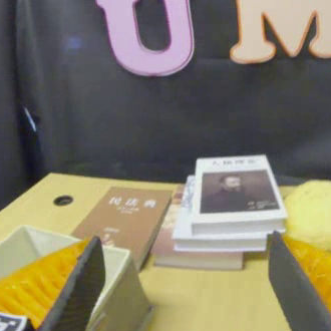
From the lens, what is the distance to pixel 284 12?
2.383 feet

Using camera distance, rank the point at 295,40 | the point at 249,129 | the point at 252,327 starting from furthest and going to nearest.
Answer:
the point at 249,129, the point at 295,40, the point at 252,327

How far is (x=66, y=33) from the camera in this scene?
946 mm

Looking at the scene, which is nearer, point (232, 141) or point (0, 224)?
point (0, 224)

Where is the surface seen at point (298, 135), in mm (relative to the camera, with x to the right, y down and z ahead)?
(383, -90, 895)

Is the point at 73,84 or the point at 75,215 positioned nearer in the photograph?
the point at 75,215

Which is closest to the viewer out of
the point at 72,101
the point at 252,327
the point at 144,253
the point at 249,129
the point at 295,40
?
the point at 252,327

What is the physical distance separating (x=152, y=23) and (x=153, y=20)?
11 millimetres

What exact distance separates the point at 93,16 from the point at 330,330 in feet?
3.477

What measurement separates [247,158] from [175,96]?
0.325 m

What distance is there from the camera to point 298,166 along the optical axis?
924 millimetres

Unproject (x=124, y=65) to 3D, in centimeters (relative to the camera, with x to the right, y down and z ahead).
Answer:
(-12.9, -34.8, 96.5)

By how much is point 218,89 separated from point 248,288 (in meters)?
0.628

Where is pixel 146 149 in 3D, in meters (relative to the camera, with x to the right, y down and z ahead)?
(-0.064, -0.060, 1.070)

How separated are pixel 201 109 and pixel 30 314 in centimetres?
91.2

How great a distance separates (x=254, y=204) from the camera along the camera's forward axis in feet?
1.919

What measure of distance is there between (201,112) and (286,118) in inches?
9.84

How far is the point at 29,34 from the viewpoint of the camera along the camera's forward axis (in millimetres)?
962

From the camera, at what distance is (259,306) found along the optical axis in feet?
1.585

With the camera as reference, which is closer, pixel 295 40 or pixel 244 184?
pixel 244 184

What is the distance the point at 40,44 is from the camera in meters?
0.972

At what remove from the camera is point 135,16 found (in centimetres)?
87.7

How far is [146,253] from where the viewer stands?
24.24 inches
